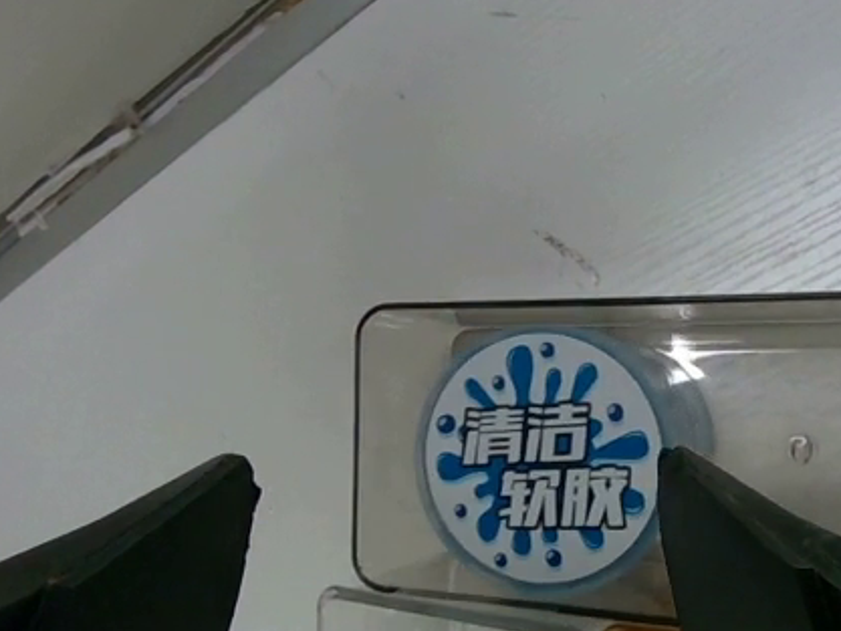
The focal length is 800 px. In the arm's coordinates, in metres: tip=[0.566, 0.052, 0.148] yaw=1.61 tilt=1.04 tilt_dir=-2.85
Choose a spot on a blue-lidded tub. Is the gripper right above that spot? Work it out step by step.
Blue-lidded tub: pixel (543, 458)
Where the gripper would land: (533, 464)
Error right in the image ≈ 0.003 m
Error up in the image ≈ 0.001 m
Image right, in the arm's axes = (cos(yaw), sin(yaw)) = (cos(1.61), sin(1.61)) = (-0.039, 0.999)
Image up, in the arm's axes = (-sin(yaw), cos(yaw)) = (-0.999, -0.039)
Move = error right × image right + error up × image up = 0.003 × (-0.039, 0.999) + 0.001 × (-0.999, -0.039) = (-0.001, 0.003) m
Goal = tip + move = (0.566, 0.052) + (-0.001, 0.003) = (0.565, 0.055) m
Length of the move = √((-0.001)² + 0.003²) = 0.003 m
Lined up (within 0.02 m)? 0.003 < 0.02, so yes
